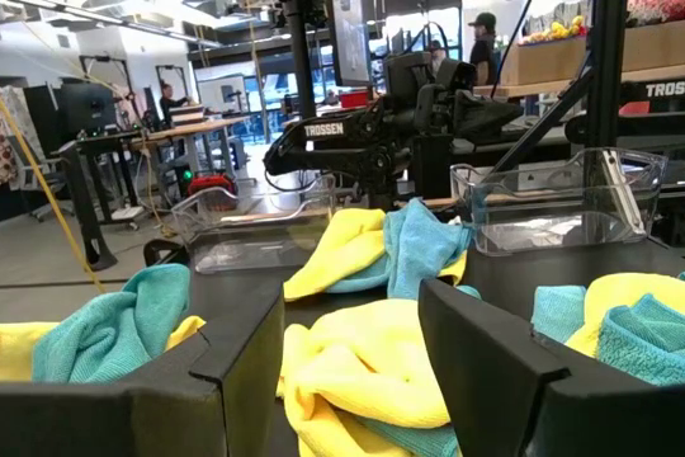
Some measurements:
[request] To protect a centred gripper from the yellow microfiber towel at (x=620, y=290), on which side should a bumper pad go, right or left?
[reply] right
[request] Would the yellow microfiber towel at (x=620, y=290) be on the left or right hand side of a person facing the camera head-on?
[reply] left
[request] To turn away from the teal towel at (x=109, y=338), should the wrist camera pan left or right?
[reply] right
